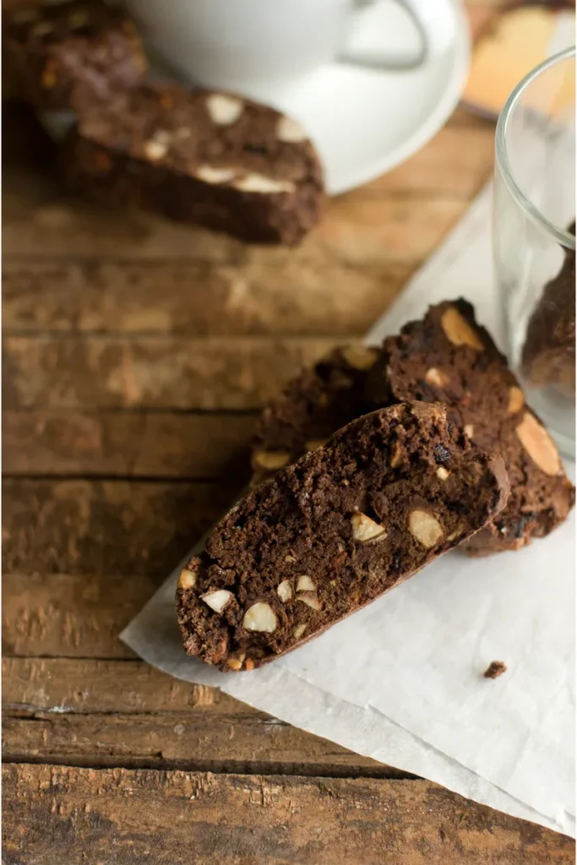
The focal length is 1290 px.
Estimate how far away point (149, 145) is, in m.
0.377
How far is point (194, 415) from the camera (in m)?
0.364
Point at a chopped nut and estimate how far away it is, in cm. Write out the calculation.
Position in the image: (539, 444)
Opposite edges: (524, 415), (555, 474)
Span in pixels = √((555 - 524)² + (474 - 415)²) = 67 px
Physical span ≈ 1.7 cm
Distance = focal length · physical span / span in pixels = 1290 · 1.7 / 67 = 32.7 cm
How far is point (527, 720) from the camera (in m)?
0.309
